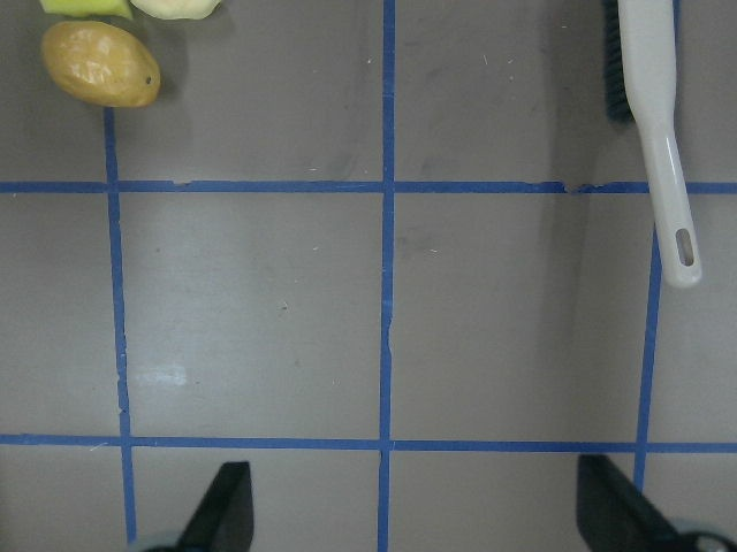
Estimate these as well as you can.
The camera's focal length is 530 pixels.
How close are the fingertips to the potato seen at x=100, y=63, distance-wise?
A. 5cm B. 39cm C. 20cm D. 10cm
B.
Along the hand's own axes, what displacement gets it to the brush handle seen at x=668, y=173?
A. left: 21cm / up: 11cm / forward: 25cm B. right: 21cm / up: 11cm / forward: 25cm C. right: 21cm / down: 11cm / forward: 25cm D. left: 21cm / down: 11cm / forward: 25cm
B.
